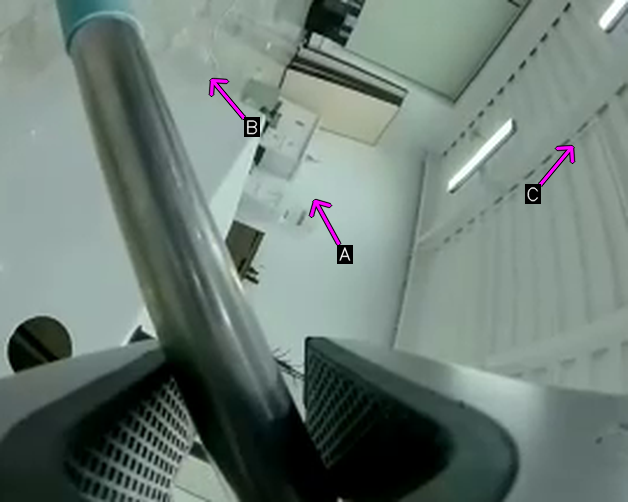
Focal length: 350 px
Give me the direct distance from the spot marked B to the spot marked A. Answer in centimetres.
298 centimeters
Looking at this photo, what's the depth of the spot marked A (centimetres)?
480 centimeters
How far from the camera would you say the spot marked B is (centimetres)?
192 centimeters
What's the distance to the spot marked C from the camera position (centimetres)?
296 centimeters
